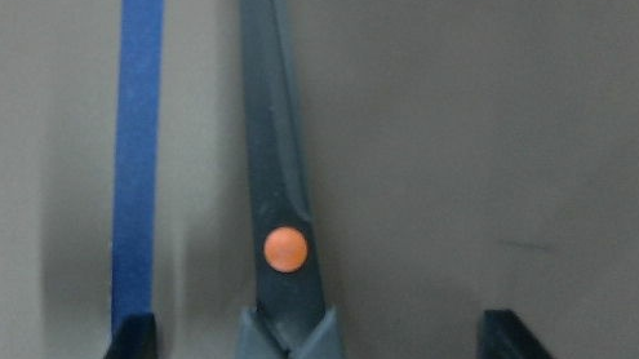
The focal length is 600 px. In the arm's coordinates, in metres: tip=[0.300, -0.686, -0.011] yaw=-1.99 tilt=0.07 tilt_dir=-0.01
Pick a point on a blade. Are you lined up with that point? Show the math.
Blade: pixel (289, 298)
Spot straight below the gripper: (315, 331)
Error right in the image ≈ -0.007 m
Error up in the image ≈ 0.015 m
Image right, in the arm's axes = (cos(yaw), sin(yaw)) = (cos(-1.99), sin(-1.99)) = (-0.407, -0.913)
Image up, in the arm's axes = (-sin(yaw), cos(yaw)) = (0.913, -0.407)
Move = error right × image right + error up × image up = -0.007 × (-0.407, -0.913) + 0.015 × (0.913, -0.407) = (0.017, 0.000) m
New position = tip + move = (0.300, -0.686) + (0.017, 0.000) = (0.317, -0.686) m
Distance to move = √(0.017² + 0.000²) = 0.017 m
Lined up (within 0.02 m)? 0.017 < 0.02, so yes
